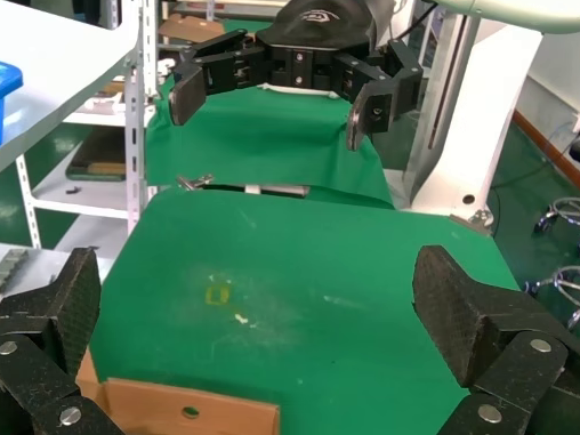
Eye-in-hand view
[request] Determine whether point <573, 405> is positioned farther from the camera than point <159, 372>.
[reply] no
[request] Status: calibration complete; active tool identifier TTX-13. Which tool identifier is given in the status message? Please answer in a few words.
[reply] TTX-13
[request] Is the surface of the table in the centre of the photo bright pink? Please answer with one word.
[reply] No
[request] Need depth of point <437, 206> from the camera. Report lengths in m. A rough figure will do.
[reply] ~2.1 m
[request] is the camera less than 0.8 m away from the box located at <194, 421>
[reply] yes
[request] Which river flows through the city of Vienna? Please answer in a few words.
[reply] The Danube
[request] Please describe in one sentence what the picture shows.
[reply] The picture shows a green work surface with part of a brown cardboard box at its near edge, black gripper jaws in the foreground, another black robotic gripper at the top, and white shelving on the left.
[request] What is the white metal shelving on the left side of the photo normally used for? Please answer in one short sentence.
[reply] It is normally used for storing and organising items.
